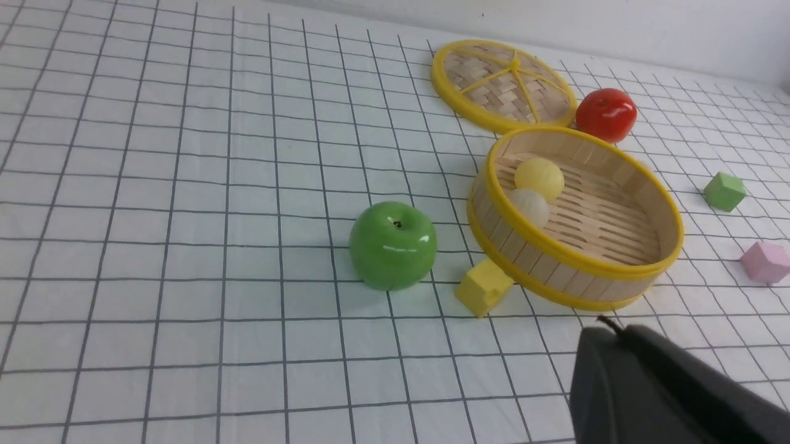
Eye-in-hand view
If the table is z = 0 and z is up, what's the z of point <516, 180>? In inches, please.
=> Measured up from the table, point <516, 180> is at 1.7 inches.
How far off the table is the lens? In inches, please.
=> The lens's height over the table is 16.1 inches.
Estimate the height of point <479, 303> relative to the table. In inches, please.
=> Measured up from the table, point <479, 303> is at 0.8 inches.
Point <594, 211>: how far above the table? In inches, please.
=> Point <594, 211> is 1.4 inches above the table.
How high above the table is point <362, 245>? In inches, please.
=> Measured up from the table, point <362, 245> is at 2.0 inches.
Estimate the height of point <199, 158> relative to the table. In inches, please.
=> Measured up from the table, point <199, 158> is at 0.0 inches.
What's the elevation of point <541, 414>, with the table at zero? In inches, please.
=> Measured up from the table, point <541, 414> is at 0.0 inches.
